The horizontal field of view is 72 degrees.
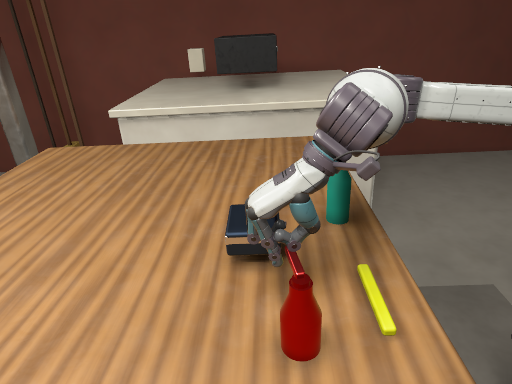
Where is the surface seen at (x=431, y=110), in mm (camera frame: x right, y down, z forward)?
(424, -197, 852)

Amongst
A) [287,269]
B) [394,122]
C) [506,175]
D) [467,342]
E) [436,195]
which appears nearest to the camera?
[394,122]

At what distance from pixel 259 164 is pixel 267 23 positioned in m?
2.377

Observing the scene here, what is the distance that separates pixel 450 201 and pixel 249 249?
2545 millimetres

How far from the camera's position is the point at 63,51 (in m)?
3.369

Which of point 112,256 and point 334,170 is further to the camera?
point 112,256

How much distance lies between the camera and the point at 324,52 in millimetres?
3341

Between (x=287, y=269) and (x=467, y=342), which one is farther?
(x=467, y=342)

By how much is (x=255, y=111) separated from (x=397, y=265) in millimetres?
1540

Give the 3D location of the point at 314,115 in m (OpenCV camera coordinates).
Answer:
(0.353, -0.461, 2.126)

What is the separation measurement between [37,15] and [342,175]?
3607mm

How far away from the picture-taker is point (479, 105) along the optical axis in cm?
82.9

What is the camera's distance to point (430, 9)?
3.175 metres

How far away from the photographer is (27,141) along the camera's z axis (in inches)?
76.16

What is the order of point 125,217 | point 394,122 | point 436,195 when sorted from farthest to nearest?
point 436,195, point 125,217, point 394,122

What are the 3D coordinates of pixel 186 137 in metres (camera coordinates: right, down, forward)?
(-0.433, -0.339, 2.196)

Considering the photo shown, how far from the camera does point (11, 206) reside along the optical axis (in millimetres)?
1129

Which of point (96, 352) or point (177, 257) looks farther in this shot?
point (177, 257)

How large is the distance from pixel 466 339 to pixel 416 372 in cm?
133.3

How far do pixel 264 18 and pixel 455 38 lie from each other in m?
1.782

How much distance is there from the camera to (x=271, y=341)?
23.50 inches

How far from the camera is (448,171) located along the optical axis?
10.864ft

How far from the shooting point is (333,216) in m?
0.922
